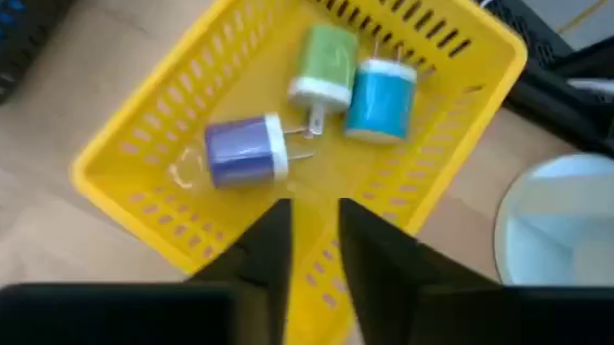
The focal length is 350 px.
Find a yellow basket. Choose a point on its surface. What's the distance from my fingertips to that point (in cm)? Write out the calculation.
Where the fingertips would meet: at (313, 211), depth ~ 10.9 cm
Yellow basket: at (219, 81), depth ~ 16.9 cm
Ahead = object depth - fingertip depth = 16.9 - 10.9 = 6.0 cm
Right of the fingertips ~ -4.0 cm
Down from the fingertips ~ -5.2 cm
Straight-line distance = sqrt(ahead**2 + right**2 + down**2) = sqrt(6.0**2 + (-4.0)**2 + (-5.2)**2) = 8.9 cm
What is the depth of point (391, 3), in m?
0.161
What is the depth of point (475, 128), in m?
0.142
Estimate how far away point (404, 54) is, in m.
0.186
